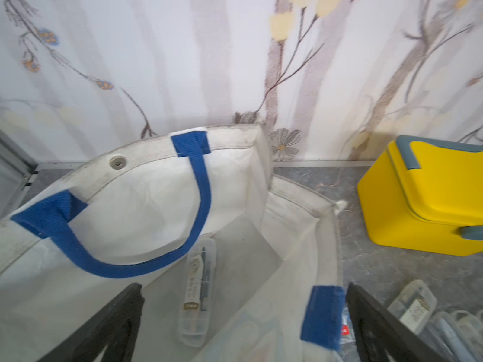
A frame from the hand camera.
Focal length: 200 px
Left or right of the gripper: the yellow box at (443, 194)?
Right, no doubt.

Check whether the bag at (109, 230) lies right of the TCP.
No.

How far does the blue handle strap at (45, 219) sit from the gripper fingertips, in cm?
About 17 cm.

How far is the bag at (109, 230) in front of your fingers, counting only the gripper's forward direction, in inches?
The bag at (109, 230): 4 in.

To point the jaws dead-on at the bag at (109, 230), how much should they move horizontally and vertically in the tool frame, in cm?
The alignment correction needed for the bag at (109, 230) in the end effector's frame is 15 cm to the left and 6 cm down.

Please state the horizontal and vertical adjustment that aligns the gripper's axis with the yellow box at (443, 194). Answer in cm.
The gripper should go 29 cm to the right and 6 cm down.

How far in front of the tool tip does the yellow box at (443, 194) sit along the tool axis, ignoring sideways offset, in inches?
About 8 in, forward only.

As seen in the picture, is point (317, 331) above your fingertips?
No.

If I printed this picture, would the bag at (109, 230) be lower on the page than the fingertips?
No.

